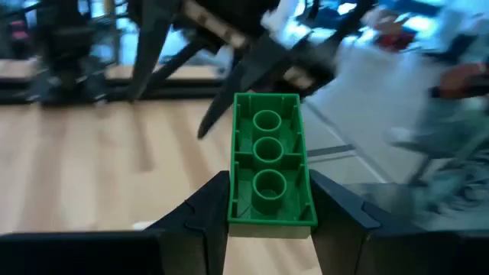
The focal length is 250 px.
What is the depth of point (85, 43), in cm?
44.2
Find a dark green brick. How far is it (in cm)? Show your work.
Position in the image: (267, 165)
Edges: (231, 157), (306, 160)
Size in the image = sqrt((306 - 231)**2 + (160 - 157)**2) = 75 px
Actual size ~ 3.1 cm
Depth = focal length * actual size / size in the image = 250 * 3.1 / 75 = 10.3 cm
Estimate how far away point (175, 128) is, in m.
0.507
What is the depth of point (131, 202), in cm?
35.6
